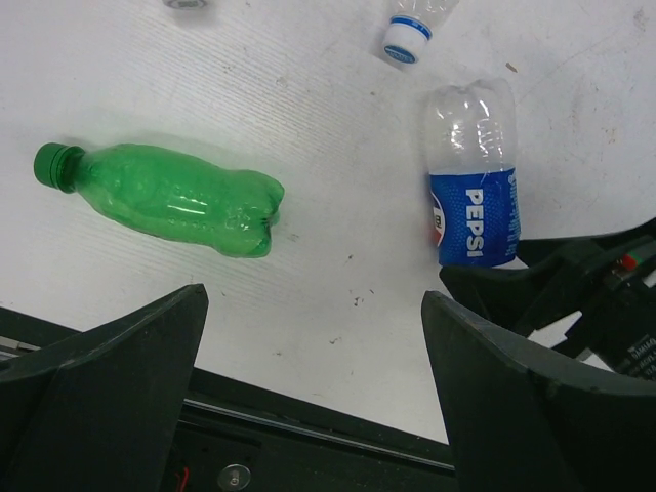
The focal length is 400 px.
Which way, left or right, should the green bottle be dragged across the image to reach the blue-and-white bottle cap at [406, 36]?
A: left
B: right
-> B
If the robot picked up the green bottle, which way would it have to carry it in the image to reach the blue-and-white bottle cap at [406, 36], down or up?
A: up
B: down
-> A
